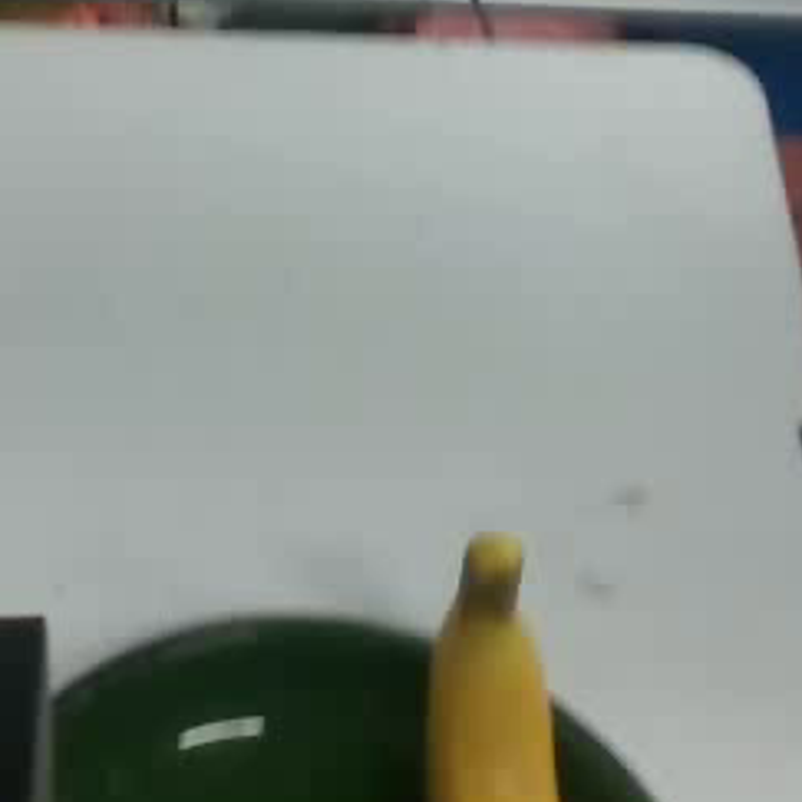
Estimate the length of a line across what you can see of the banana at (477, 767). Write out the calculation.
True size ≈ 3.4 cm
Endpoints: (431, 773), (553, 759)
Size in the image = √((553 − 431)² + (773 − 759)²) = 123 px
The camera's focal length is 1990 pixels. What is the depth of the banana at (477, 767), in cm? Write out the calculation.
Depth = focal length × true size / size in the image = 1990 × 3.4 / 123 = 55.0 cm
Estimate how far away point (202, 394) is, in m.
0.708
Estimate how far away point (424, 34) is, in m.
0.914
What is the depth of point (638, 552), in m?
0.664
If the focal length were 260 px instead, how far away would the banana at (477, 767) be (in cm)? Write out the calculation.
Depth = focal length × true size / size in the image = 260 × 3.4 / 123 = 7.2 cm
